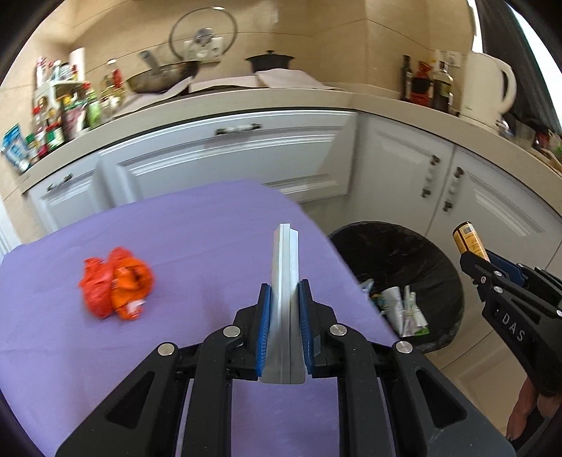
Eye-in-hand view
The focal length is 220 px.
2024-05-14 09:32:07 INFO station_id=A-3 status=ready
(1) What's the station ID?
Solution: The station ID is A-3.
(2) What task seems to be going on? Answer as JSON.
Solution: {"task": "holding or moving a white strip with a gripper"}
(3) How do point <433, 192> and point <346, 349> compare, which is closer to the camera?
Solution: point <346, 349>
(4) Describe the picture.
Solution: A black gripper holds a white strip over a purple surface in a kitchen, with red and orange items on the left, a round black container on the right and cookware on the counter behind.
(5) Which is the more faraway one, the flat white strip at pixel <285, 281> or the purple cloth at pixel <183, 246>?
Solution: the purple cloth
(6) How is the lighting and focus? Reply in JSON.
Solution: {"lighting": "bright", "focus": "mostly sharp"}
